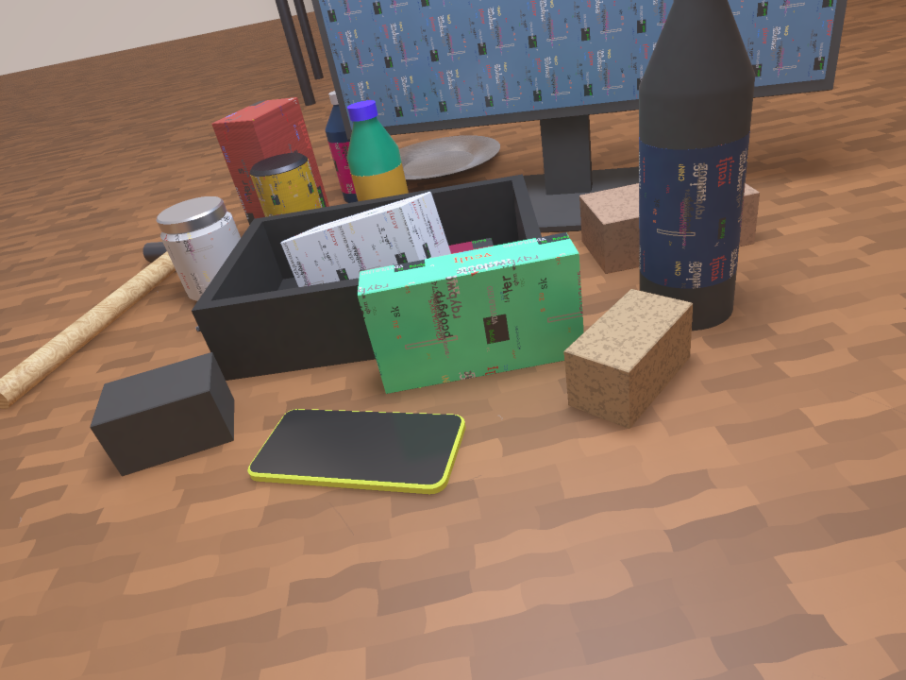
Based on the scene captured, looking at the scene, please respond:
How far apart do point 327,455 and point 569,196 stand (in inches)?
18.44

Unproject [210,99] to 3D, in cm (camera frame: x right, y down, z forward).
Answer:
(-75.0, -74.5, 190.8)

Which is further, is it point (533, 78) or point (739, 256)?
point (533, 78)

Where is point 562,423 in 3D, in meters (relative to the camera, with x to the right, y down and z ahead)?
(0.077, 0.059, 0.437)

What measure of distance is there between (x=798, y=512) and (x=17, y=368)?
0.663 metres

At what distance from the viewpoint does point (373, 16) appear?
2.269ft

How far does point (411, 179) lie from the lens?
94.1 cm

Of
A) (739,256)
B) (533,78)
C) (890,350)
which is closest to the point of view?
(890,350)

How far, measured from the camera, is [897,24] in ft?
4.062

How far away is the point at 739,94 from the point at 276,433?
404mm

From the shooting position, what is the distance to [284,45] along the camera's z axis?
2.852 metres

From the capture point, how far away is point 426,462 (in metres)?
0.416

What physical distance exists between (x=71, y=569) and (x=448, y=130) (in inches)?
37.14

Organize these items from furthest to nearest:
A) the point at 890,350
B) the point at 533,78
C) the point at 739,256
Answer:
1. the point at 533,78
2. the point at 739,256
3. the point at 890,350

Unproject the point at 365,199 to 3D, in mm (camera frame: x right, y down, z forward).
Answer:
(-97, -155, 682)

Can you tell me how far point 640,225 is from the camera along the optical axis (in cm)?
49.3

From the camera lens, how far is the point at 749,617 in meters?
0.301

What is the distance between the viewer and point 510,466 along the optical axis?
0.412m

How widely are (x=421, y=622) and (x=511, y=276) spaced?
0.789 feet

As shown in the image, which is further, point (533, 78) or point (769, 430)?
point (533, 78)

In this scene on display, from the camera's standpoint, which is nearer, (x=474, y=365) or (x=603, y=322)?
(x=603, y=322)

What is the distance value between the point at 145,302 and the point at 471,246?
39.8 cm

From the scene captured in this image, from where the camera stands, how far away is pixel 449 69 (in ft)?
2.308
